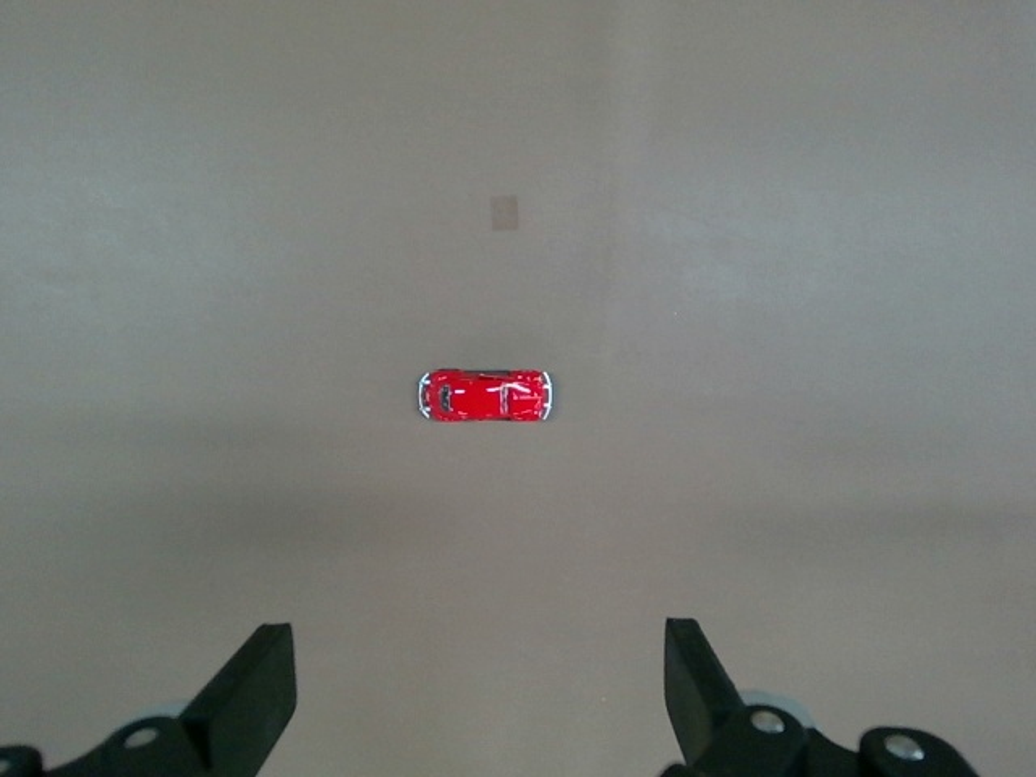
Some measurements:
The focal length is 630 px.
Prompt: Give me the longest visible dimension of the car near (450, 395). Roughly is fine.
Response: The physical length of the car near (450, 395) comes to roughly 0.12 m.

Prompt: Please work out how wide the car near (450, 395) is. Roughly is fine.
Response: In reality, the car near (450, 395) is 0.04 m wide.

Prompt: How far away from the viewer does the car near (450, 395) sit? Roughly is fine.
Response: In camera coordinates, the car near (450, 395) has a depth of 0.55 m.

